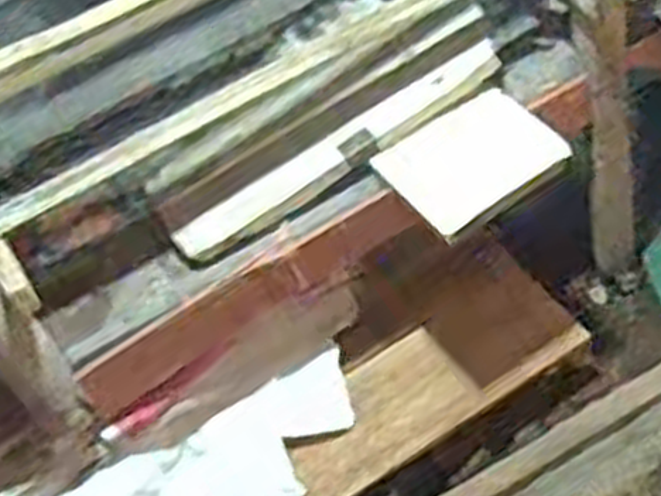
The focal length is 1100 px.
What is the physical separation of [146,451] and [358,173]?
491 mm

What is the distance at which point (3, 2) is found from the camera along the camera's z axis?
1684 millimetres

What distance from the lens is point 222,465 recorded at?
61.67 inches

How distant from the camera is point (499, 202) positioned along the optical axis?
1.364 m

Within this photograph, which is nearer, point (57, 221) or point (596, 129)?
point (57, 221)

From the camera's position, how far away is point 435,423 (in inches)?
64.44

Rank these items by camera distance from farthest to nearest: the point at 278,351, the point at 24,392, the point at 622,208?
the point at 622,208 > the point at 278,351 > the point at 24,392

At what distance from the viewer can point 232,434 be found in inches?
61.90

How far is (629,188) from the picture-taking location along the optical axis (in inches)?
68.39

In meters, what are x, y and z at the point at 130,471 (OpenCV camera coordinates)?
(-0.274, 0.305, 1.537)

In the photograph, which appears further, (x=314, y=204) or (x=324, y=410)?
(x=324, y=410)

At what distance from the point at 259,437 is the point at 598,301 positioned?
2.039 feet

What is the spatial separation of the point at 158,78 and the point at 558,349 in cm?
72.3

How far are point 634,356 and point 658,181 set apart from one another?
29.0 centimetres

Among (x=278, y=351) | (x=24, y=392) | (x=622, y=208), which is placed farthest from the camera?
(x=622, y=208)

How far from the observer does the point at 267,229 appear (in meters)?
1.432

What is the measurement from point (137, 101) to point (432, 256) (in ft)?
1.636

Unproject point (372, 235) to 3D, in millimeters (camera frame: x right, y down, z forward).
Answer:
(60, -19, 1579)

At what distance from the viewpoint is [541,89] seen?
1.552 metres

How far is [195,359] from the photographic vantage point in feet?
4.950

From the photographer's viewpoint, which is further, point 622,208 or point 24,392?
point 622,208

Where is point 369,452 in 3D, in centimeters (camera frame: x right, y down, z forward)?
(5.7, 29.5, 161.1)

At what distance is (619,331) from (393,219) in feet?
1.601
